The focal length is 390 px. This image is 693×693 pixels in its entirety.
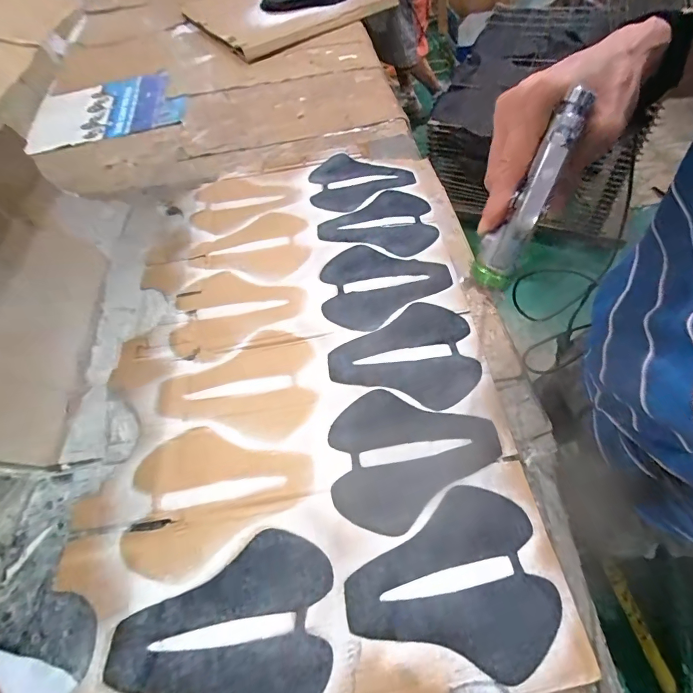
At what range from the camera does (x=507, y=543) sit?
1.653ft

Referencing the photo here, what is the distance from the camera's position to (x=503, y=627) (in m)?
0.456

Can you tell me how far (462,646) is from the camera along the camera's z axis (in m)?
0.454

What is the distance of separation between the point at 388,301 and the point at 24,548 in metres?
0.611

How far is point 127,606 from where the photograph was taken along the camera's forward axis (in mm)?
528

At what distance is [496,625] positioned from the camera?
0.458m

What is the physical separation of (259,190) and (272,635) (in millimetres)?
841

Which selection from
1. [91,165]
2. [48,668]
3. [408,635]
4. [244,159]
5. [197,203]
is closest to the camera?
[408,635]

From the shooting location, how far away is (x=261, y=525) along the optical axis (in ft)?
1.840

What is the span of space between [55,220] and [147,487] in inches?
21.72

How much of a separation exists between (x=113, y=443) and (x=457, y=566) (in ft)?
1.706

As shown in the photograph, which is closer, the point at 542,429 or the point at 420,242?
the point at 542,429

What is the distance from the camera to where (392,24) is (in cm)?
171.4

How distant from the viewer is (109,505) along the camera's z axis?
597mm

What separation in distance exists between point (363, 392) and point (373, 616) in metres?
0.283

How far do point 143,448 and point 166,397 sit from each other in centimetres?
7.8

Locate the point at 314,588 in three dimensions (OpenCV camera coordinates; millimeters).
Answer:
(-31, 285, 507)

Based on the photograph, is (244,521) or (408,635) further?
(244,521)

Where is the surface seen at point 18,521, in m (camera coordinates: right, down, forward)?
(-0.435, 0.231, 0.618)

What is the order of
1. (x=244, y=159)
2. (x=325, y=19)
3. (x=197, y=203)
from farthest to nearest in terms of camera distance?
(x=325, y=19) → (x=244, y=159) → (x=197, y=203)

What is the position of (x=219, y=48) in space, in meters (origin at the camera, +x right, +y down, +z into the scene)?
(-0.480, -1.165, 1.484)

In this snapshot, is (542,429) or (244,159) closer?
(542,429)

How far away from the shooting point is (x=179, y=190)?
1.095 m
